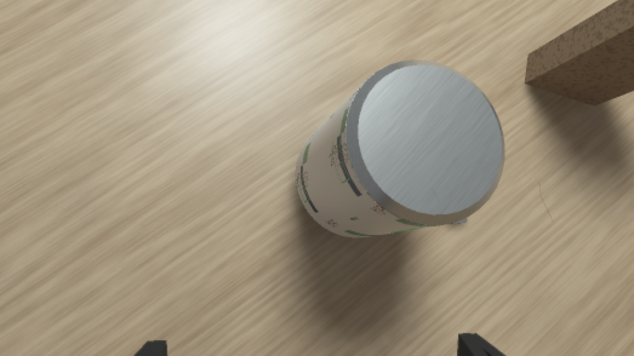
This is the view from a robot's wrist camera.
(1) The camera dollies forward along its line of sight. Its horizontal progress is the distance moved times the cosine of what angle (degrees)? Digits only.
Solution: 73
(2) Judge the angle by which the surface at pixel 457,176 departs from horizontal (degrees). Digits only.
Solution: 0
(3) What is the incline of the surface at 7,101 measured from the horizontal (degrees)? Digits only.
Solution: 0
